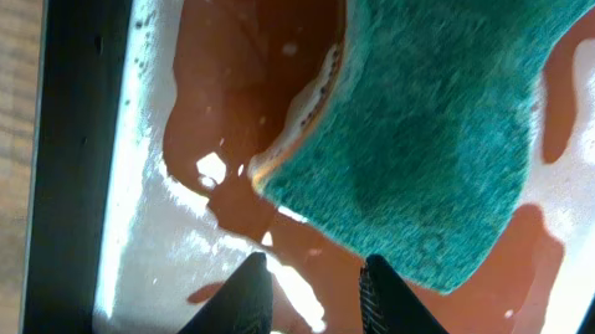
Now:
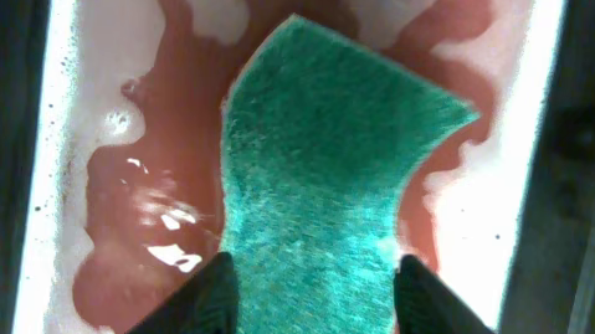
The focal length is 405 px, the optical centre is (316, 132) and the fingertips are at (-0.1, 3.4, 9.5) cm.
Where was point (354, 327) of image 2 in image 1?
[479, 195]
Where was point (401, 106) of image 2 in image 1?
out of view
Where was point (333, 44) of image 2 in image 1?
out of view
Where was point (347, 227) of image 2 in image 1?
[491, 75]
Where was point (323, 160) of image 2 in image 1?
out of view
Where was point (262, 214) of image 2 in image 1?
[392, 48]
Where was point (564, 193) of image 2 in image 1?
out of view
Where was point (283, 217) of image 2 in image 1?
[418, 54]
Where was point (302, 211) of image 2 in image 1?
[443, 45]
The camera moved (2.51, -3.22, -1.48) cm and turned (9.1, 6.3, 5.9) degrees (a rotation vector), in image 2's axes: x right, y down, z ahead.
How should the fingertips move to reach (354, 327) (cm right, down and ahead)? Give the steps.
Match in image 1: (479, 195)
Lens distortion: small
Corrected for the turn = (479, 195) rotated by (-9.1, -6.3, -5.9) degrees = (443, 244)
Parallax in x = 443 - 354 = 89 px
Pixels from centre = 443 - 316 = 127 px
Depth = (focal length * move right - pixels from centre * move ahead) / parallax = (405 * 2.51 - 127 * (-1.48)) / 89 = (1016.55 - (-187.96)) / 89 = 1204.51 / 89 = 13.5 cm
Right of the camera = (x - centre x) * depth / focal length = (354 - 316) * 13.5 / 405 = 1.3 cm
Down from the camera = (y - centre y) * depth / focal length = (327 - 132) * 13.5 / 405 = 6.5 cm
Offset = (right, down, depth) - fingertips = (1.3, 6.5, 13.5) - (-0.1, 3.4, 9.5) = (1.4, 3.1, 4.0) cm
Between the fingers? no
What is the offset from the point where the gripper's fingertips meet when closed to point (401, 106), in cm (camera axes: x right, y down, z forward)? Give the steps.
Match in image 1: out of view, so can't triangulate
Depth by eye ~ 12.5 cm
Right of the camera = (x - centre x) * depth / focal length = (401 - 316) * 12.5 / 405 = 2.6 cm
Down from the camera = (y - centre y) * depth / focal length = (106 - 132) * 12.5 / 405 = -0.8 cm
Offset = (right, down, depth) - fingertips = (2.6, -0.8, 12.5) - (-0.1, 3.4, 9.5) = (2.7, -4.2, 3.0) cm
Between the fingers? no
